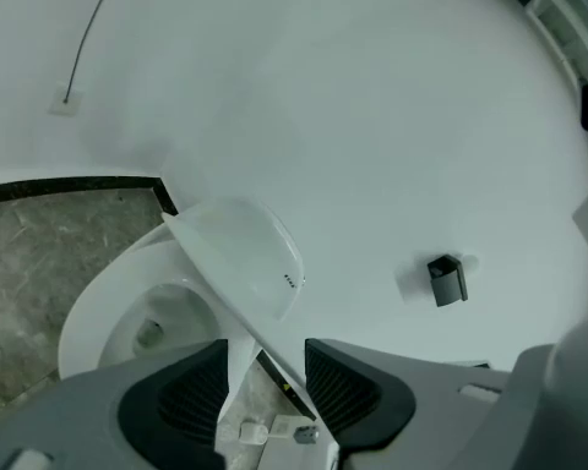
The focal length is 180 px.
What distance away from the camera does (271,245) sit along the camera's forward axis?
20.06 inches

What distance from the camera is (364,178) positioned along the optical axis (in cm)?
70.0

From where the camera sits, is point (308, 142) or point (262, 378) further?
point (262, 378)

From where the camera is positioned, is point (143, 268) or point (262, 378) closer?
point (143, 268)

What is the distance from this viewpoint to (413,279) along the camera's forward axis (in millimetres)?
719

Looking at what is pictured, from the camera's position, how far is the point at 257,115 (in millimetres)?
734

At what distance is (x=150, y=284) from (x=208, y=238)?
20.2 cm

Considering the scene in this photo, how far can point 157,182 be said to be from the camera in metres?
0.892

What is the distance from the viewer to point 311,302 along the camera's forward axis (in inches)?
32.55

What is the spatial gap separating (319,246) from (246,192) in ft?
1.301

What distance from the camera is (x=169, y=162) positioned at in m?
0.851

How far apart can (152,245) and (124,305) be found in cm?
13.9

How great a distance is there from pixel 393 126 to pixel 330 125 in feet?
0.816

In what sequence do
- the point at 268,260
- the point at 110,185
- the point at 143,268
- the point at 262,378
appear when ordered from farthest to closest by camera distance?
the point at 262,378 → the point at 110,185 → the point at 268,260 → the point at 143,268

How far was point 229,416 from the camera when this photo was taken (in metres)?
0.600

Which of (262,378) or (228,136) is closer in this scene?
(228,136)

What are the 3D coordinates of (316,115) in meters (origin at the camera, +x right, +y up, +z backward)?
(0.099, 0.484, -0.692)

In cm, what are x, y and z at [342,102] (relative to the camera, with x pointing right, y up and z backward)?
(20.3, 53.3, -66.3)

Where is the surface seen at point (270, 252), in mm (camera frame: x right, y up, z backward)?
(-67, -50, -515)

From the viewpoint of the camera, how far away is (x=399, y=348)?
30.51 inches

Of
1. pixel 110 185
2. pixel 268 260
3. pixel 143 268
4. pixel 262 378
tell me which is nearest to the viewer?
pixel 143 268

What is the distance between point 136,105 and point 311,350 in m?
0.838

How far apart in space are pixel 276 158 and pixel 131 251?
636 mm
